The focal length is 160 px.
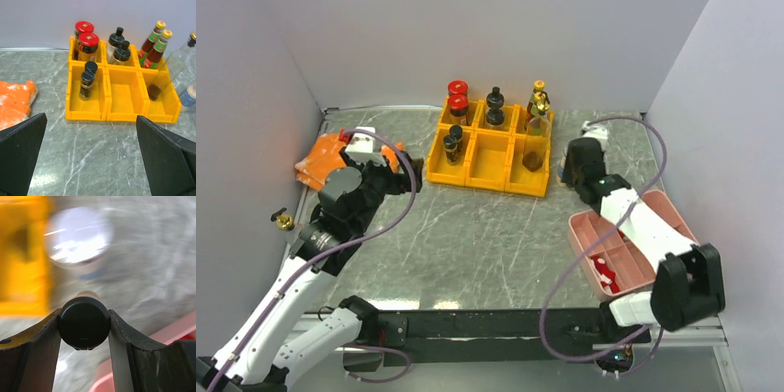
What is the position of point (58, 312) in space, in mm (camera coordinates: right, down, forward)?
(-33, 15, 133)

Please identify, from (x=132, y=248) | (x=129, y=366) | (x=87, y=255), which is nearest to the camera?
(x=129, y=366)

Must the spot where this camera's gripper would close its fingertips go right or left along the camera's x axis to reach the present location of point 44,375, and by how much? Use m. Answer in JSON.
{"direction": "left", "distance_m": 0.018}

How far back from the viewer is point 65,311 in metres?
0.12

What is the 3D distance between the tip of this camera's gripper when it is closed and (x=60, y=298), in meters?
0.16

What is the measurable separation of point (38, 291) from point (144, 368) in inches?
7.85

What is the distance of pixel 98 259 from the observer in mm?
166

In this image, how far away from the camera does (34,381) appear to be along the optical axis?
75 mm

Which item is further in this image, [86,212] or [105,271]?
[105,271]

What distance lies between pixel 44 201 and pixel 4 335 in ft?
0.81

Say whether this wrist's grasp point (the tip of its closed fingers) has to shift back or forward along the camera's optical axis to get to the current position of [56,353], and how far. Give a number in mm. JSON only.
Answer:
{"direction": "back", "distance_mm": 31}

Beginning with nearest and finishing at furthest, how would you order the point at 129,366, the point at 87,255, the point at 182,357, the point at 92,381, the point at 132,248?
the point at 182,357 < the point at 129,366 < the point at 87,255 < the point at 92,381 < the point at 132,248

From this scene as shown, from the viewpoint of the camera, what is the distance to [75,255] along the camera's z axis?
15.4cm

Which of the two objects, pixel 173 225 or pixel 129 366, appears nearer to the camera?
pixel 129 366

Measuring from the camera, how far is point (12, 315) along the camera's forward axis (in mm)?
256

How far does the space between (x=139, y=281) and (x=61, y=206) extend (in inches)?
8.41

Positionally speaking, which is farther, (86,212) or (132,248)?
(132,248)

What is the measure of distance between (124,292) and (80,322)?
0.19 meters

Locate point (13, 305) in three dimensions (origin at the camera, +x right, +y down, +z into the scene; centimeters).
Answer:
(-13.5, 1.8, 24.9)

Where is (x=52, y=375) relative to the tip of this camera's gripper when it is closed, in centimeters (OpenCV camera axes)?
(-1.8, 3.8, -4.1)

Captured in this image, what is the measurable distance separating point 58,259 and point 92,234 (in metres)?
0.04

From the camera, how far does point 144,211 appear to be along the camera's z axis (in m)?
0.32

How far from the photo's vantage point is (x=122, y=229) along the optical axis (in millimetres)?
314

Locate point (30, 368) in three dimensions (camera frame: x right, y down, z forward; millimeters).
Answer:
(-30, 32, 68)

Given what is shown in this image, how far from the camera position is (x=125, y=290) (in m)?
0.30

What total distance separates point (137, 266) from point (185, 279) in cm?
9.4

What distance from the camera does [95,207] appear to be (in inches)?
12.40
